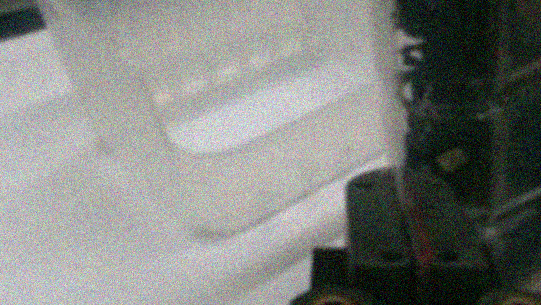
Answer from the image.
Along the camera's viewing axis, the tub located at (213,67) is 37 centimeters out.
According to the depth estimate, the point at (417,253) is 8 centimeters from the camera.
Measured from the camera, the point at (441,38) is 11 centimeters away.
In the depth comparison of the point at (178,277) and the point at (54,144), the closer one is the point at (178,277).
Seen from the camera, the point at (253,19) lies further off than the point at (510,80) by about 27 centimeters.
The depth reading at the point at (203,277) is 25 centimeters.
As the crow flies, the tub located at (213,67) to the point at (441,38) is 27 centimeters.
